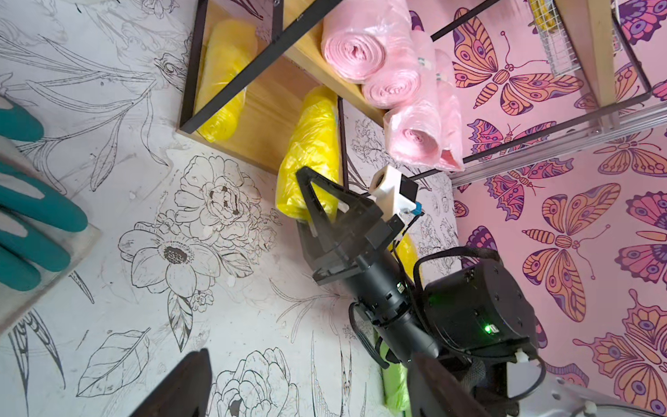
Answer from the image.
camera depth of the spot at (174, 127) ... 0.314m
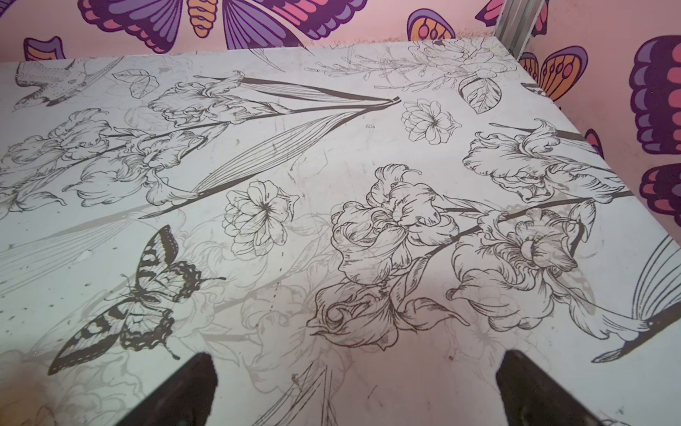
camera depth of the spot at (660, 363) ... 0.162m
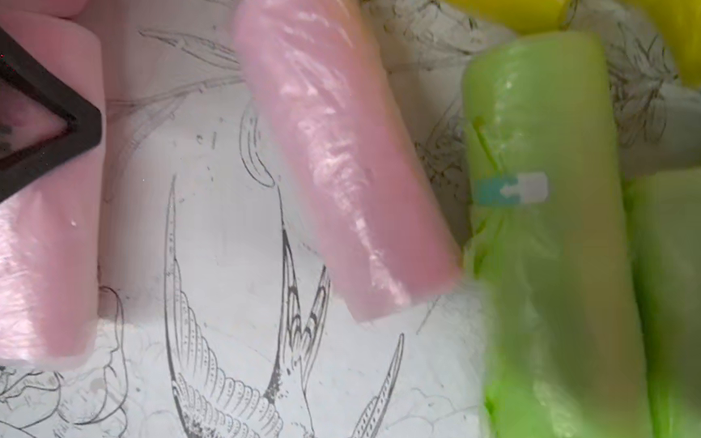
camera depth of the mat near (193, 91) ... 0.264m
